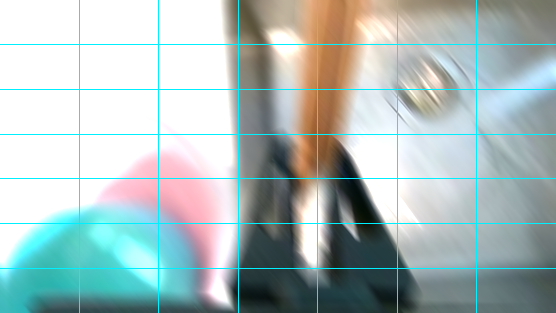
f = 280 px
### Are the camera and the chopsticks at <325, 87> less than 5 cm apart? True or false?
False

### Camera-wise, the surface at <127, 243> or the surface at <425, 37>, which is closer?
Should be the surface at <127, 243>.

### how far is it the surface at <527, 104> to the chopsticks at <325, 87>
They're about 45.8 cm apart.

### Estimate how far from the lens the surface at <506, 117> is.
That's 39.5 cm.

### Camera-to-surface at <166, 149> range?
It's roughly 21.2 cm from the lens.

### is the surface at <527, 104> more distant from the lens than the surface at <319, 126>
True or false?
True

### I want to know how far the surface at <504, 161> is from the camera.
I'd estimate 39.3 cm.

